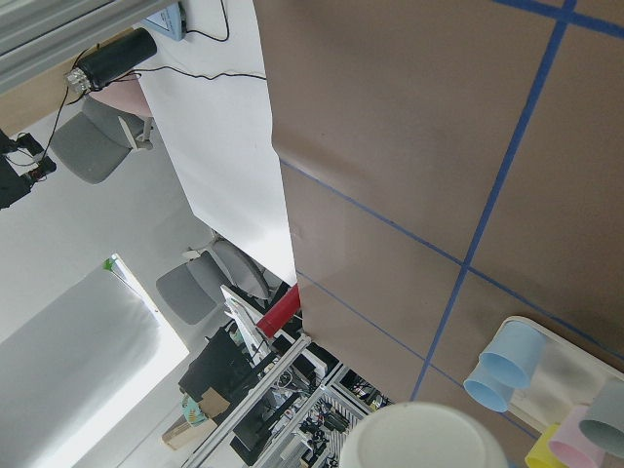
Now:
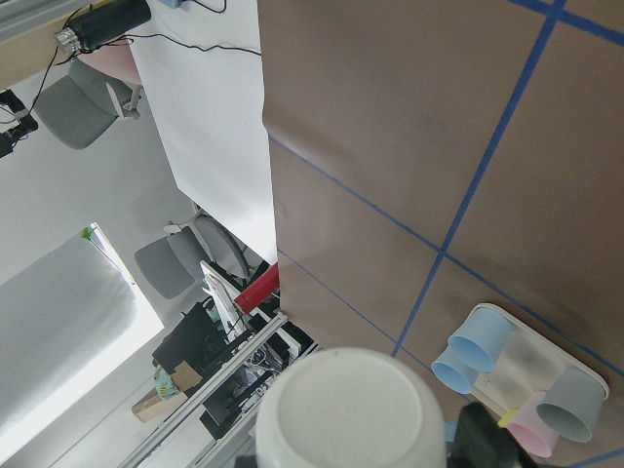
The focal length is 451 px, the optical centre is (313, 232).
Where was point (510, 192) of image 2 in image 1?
[532, 201]
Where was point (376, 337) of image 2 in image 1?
[403, 355]
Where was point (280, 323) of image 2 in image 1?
[304, 344]
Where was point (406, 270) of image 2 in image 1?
[429, 286]
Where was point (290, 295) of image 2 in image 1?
[312, 317]
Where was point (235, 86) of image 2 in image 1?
[243, 111]
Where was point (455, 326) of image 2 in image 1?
[486, 341]
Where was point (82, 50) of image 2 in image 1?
[92, 88]
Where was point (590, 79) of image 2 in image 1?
[609, 80]
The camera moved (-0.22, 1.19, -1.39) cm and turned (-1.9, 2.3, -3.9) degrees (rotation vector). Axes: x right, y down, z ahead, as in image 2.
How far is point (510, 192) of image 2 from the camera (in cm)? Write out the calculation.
Match in image 1: (532, 201)
Lens distortion: small
Without the rotation = (532, 201) rotated by (1.9, -2.3, 3.9) degrees = (513, 201)
Disparity in y = 201 - 192 = 9 px, too small to triangulate
Depth by eye: about 56.3 cm
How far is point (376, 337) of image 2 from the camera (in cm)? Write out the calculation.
Match in image 1: (403, 355)
Lens distortion: small
Without the rotation = (403, 355) rotated by (1.9, -2.3, 3.9) degrees = (376, 343)
Disparity in y = 343 - 337 = 6 px, too small to triangulate
Depth by eye: about 112.0 cm
